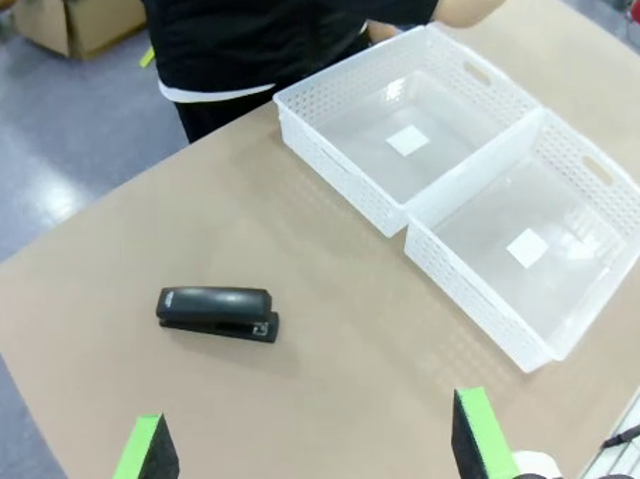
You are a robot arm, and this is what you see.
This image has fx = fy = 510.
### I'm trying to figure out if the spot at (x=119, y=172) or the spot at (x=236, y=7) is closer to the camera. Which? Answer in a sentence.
The spot at (x=236, y=7) is closest.

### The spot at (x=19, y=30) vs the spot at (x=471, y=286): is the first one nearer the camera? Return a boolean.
false

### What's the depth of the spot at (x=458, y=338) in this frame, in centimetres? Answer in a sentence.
It's 52.1 cm away.

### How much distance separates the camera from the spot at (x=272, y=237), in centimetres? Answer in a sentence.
The depth is 57.1 cm.

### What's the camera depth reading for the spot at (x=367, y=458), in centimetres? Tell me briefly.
44.7 cm or so.

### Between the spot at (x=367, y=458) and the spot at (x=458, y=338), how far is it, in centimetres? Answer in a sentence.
I get 16.0 cm.

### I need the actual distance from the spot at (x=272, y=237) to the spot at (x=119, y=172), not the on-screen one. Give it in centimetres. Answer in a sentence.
The distance is about 141.0 cm.

